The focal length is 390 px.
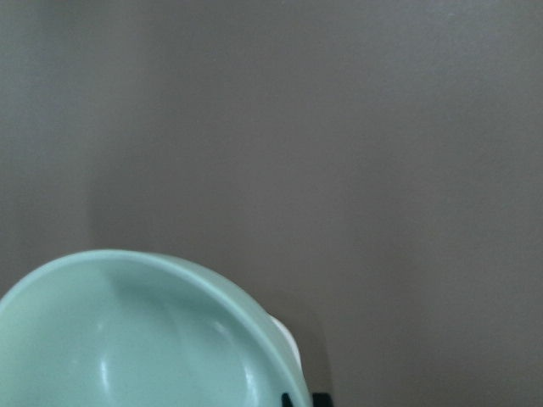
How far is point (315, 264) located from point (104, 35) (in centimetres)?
25.1

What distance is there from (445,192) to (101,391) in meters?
0.222

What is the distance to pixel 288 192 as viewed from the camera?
27.4cm

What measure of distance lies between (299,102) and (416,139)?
82 millimetres

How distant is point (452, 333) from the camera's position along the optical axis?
242mm

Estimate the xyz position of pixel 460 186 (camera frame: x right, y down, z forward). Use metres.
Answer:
(0.117, -0.010, 0.244)

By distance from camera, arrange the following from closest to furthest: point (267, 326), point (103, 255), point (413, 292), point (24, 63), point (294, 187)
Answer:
point (103, 255)
point (267, 326)
point (413, 292)
point (294, 187)
point (24, 63)

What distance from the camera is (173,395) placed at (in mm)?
187

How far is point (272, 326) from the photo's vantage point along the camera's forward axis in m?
0.241

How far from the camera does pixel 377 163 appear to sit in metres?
0.258

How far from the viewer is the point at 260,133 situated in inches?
11.06

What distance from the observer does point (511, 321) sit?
0.234m

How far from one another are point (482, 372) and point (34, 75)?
40.9cm

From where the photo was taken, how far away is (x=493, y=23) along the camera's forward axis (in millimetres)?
242

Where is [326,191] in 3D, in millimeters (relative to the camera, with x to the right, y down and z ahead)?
(36, -8, 266)

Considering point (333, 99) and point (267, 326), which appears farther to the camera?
point (333, 99)

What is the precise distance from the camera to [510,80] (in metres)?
0.239

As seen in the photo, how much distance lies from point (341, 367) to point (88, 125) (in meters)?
0.269

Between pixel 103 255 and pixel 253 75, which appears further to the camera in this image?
pixel 253 75

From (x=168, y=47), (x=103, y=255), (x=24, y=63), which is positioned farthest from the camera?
(x=24, y=63)

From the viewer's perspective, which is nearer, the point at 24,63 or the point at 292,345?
the point at 292,345

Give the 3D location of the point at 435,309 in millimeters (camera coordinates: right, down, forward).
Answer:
(102, 67, 245)

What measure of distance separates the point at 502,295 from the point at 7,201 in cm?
39.0
